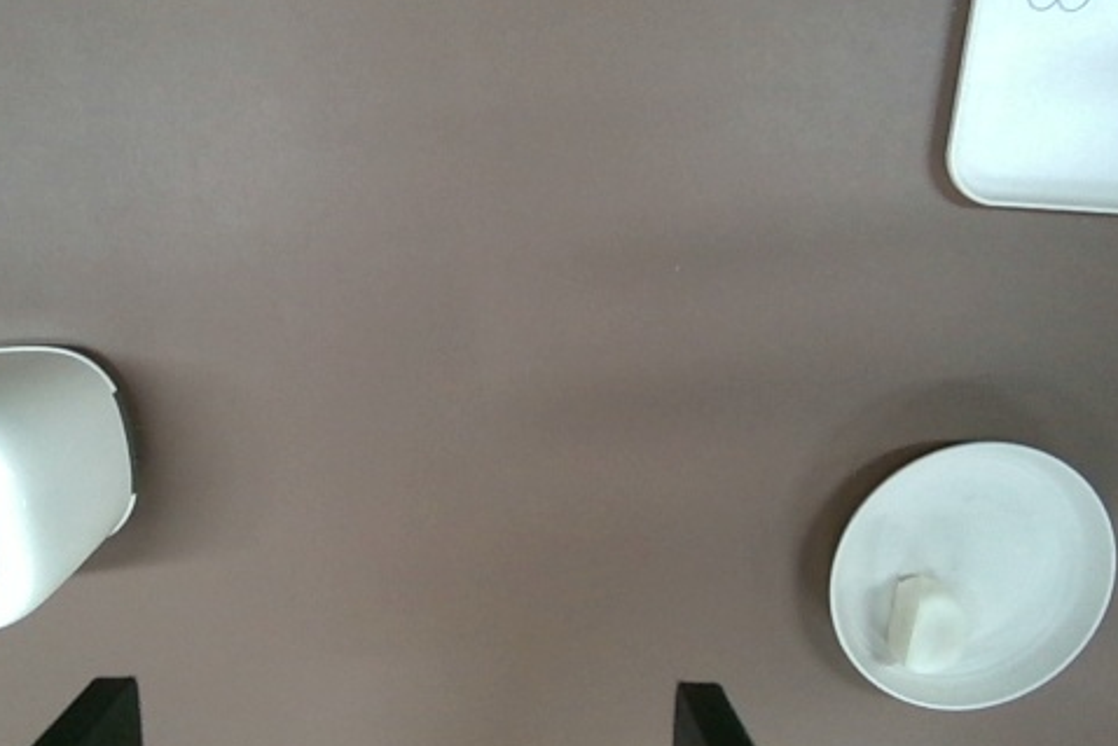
The span of the plate at [999, 522] from edge to edge is 0.200 m.
The estimated depth of the plate at [999, 522] from the camera is 0.637 m.
